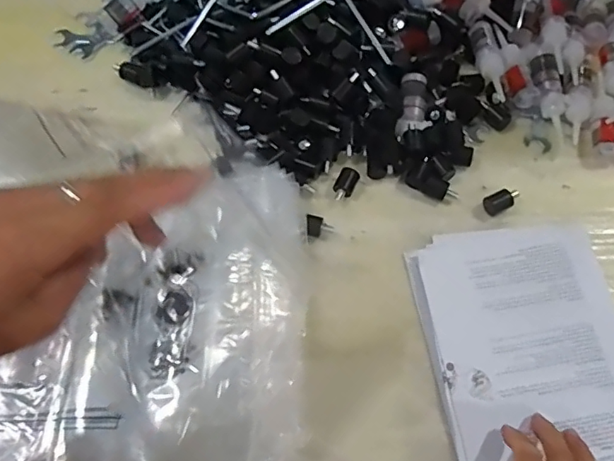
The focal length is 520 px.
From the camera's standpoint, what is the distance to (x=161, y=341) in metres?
0.44

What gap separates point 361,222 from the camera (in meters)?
0.50

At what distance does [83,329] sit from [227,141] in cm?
21.7

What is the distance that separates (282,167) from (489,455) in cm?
30.0

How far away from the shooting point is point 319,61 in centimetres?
52.0

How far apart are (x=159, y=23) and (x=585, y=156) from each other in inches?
18.87

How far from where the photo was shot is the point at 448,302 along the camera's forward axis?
447 mm

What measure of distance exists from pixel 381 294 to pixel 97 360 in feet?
0.79

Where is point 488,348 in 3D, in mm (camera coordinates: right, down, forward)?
(155, 100, 428)

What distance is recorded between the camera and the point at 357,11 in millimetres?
528

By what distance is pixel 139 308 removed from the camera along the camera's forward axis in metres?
0.45

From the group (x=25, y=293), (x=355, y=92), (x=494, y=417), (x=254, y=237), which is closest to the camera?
(x=25, y=293)

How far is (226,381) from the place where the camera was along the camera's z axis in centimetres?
41.5

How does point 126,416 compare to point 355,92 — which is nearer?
point 126,416

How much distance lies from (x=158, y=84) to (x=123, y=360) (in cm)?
29.1

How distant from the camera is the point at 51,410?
16.75 inches

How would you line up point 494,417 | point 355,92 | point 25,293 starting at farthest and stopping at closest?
point 355,92 → point 494,417 → point 25,293

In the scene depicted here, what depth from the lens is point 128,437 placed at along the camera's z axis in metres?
0.41

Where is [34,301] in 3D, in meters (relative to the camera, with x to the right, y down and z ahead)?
(-0.122, 0.033, 0.248)

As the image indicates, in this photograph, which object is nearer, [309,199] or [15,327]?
[15,327]

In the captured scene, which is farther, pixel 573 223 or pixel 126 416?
pixel 573 223

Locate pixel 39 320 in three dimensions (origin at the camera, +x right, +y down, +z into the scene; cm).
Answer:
(-12.2, 4.2, 25.3)

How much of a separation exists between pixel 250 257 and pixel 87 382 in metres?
0.16
